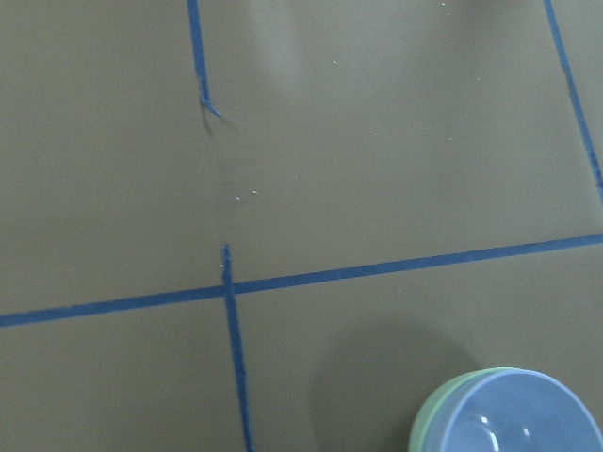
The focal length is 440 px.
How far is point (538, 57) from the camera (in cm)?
47.7
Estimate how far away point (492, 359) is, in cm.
40.5
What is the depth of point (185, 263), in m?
0.38
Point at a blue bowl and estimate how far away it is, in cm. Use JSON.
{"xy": [515, 410], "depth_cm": 37.1}
